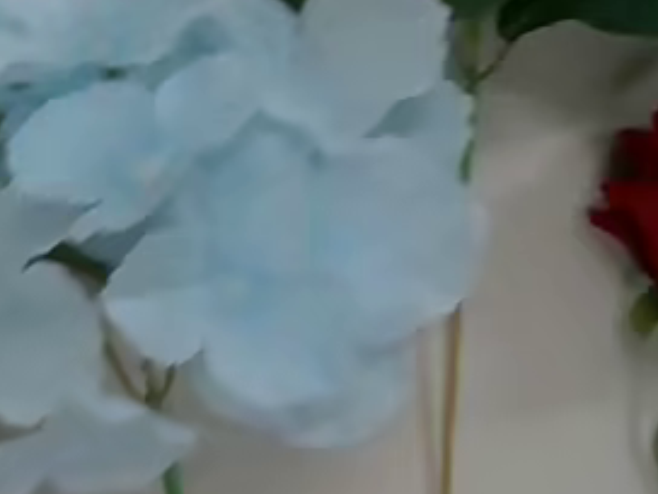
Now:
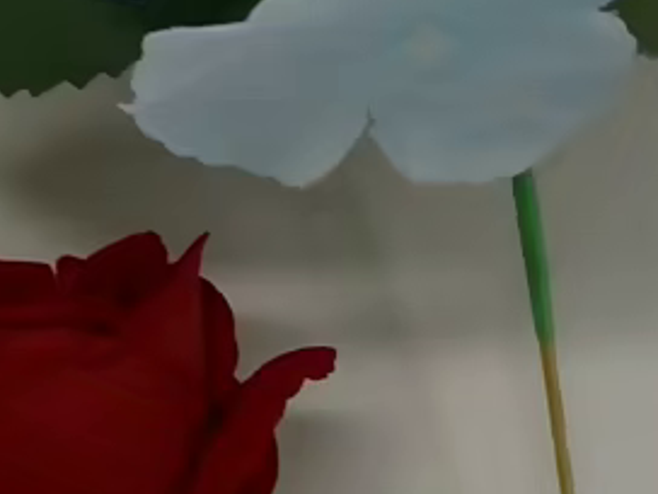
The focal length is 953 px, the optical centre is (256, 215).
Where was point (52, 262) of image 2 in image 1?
out of view
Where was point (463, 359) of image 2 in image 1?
out of view
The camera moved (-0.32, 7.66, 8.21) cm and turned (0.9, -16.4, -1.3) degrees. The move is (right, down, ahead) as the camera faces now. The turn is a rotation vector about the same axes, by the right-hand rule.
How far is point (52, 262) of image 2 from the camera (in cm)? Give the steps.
Same point in image 1: out of view, so can't triangulate
Depth ≈ 19.8 cm
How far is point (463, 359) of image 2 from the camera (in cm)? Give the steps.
Same point in image 1: out of view, so can't triangulate
Depth ≈ 20.4 cm
